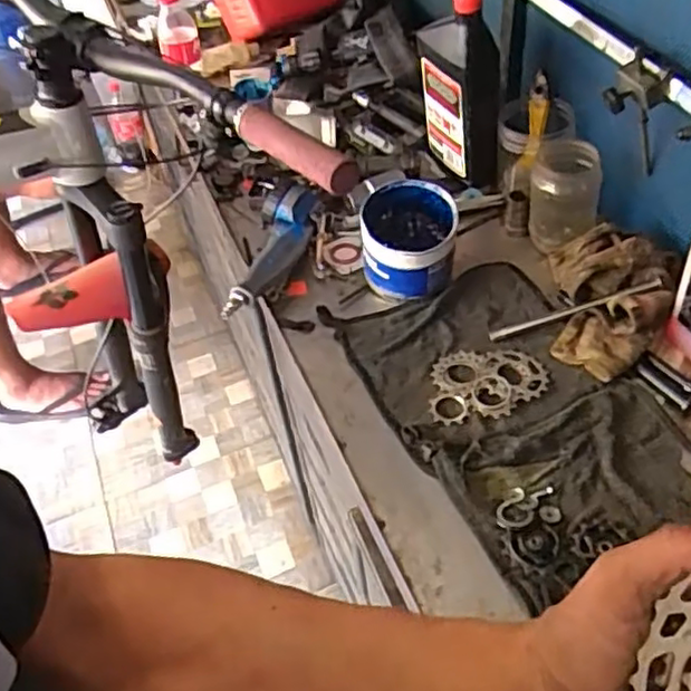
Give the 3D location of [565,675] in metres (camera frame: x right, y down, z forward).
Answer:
(0.098, 0.146, 0.325)

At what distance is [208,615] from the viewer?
36.5cm

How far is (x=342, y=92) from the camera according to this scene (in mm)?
996

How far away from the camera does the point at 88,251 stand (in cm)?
102.8

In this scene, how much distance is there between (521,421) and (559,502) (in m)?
0.09

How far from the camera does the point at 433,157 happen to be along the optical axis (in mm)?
919

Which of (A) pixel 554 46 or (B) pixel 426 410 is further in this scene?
(A) pixel 554 46

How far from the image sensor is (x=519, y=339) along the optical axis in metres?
0.73

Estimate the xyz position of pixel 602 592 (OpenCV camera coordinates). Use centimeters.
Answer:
(11.3, 10.9, 32.1)

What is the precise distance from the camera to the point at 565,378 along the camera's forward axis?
695mm

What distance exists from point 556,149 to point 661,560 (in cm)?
56.3

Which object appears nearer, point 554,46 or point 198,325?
point 554,46

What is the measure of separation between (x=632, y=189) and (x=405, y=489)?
41.5cm

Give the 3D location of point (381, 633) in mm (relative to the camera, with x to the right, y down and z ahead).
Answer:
(18, 138, 360)

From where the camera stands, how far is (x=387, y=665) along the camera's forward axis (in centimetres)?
35.2

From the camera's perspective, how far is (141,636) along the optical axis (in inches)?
14.29

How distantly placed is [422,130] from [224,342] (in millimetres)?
1100

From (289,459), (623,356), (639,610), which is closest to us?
(639,610)

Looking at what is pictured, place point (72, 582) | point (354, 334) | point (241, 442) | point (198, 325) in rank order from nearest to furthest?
point (72, 582) < point (354, 334) < point (241, 442) < point (198, 325)

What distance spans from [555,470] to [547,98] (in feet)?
1.45

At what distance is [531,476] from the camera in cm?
63.1

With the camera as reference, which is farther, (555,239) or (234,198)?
(234,198)

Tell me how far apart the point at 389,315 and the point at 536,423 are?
0.20 metres
